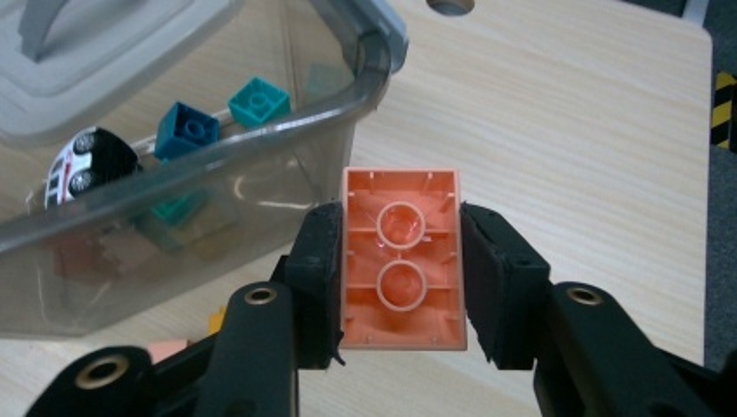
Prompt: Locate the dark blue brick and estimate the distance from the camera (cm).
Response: (186,131), 25.9 centimeters

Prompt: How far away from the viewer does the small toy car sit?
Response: Approximately 22.1 centimeters.

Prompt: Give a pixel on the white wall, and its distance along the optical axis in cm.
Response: No white wall visible.

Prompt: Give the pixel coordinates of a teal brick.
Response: (259,101)

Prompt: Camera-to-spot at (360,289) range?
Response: Approximately 9.6 centimeters.

